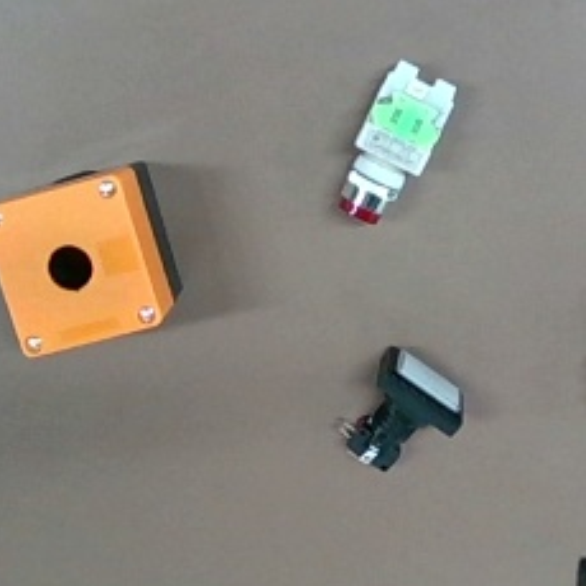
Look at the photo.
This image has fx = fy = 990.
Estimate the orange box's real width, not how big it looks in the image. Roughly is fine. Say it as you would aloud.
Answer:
eight centimetres
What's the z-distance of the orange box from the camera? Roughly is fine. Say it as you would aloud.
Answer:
forty-nine centimetres
